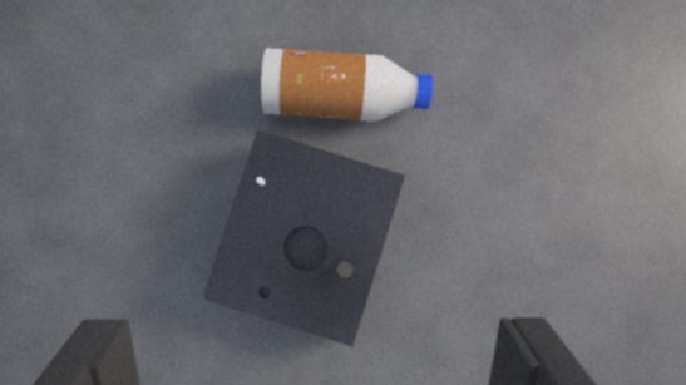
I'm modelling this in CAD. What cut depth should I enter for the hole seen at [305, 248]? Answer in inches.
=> 1.0 inches
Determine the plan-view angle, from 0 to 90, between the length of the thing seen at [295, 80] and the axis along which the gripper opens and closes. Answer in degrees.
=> 4 degrees
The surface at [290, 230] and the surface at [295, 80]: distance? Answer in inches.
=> 4.9 inches
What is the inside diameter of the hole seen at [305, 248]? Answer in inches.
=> 1.4 inches
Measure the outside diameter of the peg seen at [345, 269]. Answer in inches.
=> 0.5 inches
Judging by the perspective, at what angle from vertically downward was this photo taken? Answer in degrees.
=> 7 degrees
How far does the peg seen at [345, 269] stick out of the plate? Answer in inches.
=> 0.5 inches
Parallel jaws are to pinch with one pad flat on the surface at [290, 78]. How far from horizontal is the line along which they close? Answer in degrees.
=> 79 degrees
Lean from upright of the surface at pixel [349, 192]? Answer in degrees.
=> 90 degrees
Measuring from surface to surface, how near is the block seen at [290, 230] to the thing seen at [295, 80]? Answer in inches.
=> 0.9 inches
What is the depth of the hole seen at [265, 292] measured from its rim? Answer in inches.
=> 0.5 inches
